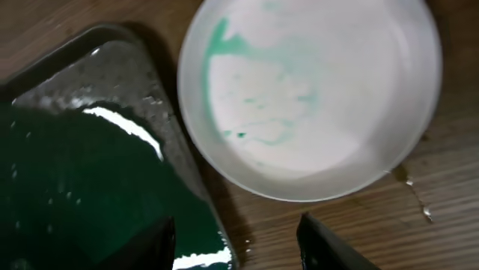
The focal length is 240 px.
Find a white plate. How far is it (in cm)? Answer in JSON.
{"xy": [314, 98], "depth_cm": 20.3}
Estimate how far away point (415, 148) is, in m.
0.199
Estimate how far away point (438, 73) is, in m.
0.171
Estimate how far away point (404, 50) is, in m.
0.180
